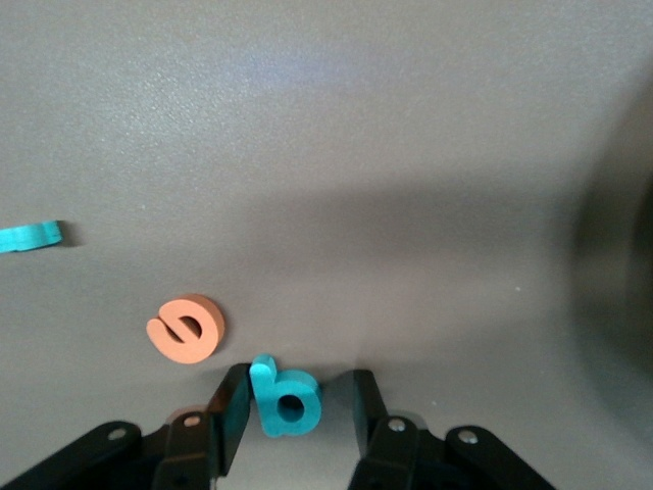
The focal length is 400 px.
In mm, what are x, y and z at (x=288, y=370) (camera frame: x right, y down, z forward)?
(-16, 48, 154)

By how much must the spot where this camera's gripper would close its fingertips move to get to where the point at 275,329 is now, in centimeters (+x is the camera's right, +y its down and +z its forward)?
(-0.9, -2.8, -1.3)

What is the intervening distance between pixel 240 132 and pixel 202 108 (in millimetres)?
15

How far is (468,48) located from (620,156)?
0.06 m

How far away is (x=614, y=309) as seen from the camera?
0.14m

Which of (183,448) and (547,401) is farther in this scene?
(547,401)

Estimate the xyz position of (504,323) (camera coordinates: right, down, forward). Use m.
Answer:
(0.065, 0.028, 0.146)

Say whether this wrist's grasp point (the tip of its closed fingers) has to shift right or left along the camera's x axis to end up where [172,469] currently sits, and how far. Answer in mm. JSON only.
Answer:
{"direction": "left", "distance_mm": 25}

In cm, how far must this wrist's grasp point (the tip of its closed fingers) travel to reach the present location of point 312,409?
1.5

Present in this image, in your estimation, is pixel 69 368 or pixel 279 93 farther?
pixel 69 368

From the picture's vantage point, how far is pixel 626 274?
0.455 feet

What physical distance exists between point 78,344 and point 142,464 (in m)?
0.07

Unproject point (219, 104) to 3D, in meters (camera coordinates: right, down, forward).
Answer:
(-0.038, -0.049, 0.135)

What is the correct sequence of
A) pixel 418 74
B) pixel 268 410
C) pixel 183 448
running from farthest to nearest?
pixel 268 410, pixel 418 74, pixel 183 448

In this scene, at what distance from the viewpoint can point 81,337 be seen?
0.16 meters

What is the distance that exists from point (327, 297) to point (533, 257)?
7.5 centimetres

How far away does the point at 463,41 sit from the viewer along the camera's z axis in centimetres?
12.7

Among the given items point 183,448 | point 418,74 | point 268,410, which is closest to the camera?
point 183,448

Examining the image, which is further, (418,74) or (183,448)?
(418,74)

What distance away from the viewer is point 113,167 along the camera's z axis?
0.14 meters

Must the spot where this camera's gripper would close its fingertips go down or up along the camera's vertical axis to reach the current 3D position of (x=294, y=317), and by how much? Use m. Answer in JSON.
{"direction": "up", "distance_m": 0.033}

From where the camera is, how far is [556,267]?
14.0 cm

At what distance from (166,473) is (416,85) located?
0.13 metres

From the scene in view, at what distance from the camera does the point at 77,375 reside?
0.16 meters

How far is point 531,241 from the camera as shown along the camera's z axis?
0.14 m

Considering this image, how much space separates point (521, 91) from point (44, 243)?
172 millimetres

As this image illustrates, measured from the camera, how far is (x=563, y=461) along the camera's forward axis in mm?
156
